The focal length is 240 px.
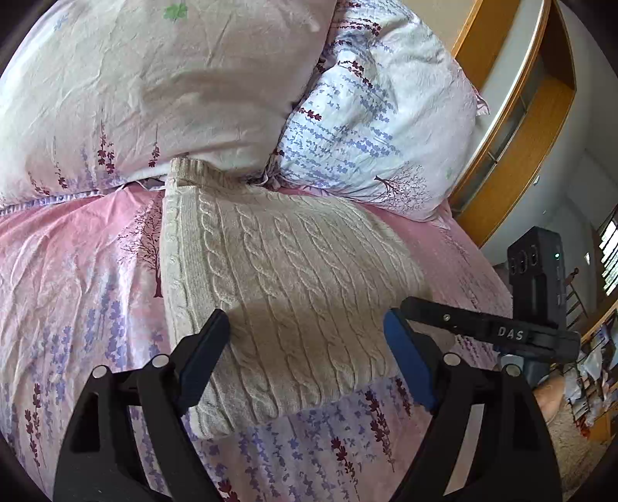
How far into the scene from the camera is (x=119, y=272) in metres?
0.154

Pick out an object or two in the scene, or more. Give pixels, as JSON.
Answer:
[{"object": "pink flowered bedspread", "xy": [70, 270]}, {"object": "cream cable-knit sweater", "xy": [278, 270]}, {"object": "wooden headboard shelf", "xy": [529, 128]}]

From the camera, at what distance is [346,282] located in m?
0.173

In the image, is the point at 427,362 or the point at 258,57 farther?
the point at 258,57

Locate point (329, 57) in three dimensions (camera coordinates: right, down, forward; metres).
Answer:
(0.029, -0.263, 0.241)

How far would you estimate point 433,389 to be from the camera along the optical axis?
6.0cm

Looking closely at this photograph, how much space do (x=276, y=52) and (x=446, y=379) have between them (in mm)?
293

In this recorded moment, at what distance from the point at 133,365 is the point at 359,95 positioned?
356 mm

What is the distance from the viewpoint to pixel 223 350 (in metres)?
0.107

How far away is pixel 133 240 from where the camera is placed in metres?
0.176

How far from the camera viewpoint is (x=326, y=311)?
147 millimetres

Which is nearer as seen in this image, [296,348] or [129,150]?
[296,348]

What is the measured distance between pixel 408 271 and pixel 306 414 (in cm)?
16.1

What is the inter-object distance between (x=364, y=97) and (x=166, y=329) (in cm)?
32.8

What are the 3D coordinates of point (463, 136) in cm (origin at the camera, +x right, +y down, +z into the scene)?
(30.0, -22.3, 34.7)

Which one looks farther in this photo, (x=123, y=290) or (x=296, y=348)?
(x=123, y=290)

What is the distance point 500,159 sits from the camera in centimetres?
115.6

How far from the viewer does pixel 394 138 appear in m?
0.299
